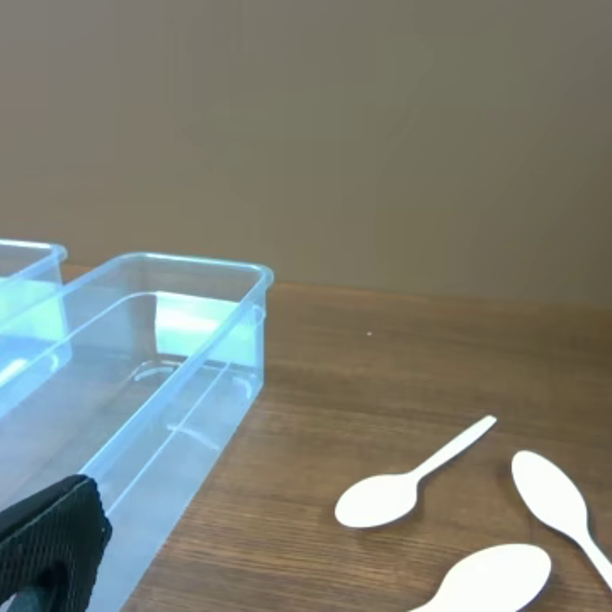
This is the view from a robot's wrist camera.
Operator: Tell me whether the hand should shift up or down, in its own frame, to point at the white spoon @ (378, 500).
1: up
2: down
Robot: 2
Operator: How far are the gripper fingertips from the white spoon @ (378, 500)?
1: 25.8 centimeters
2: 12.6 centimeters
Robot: 1
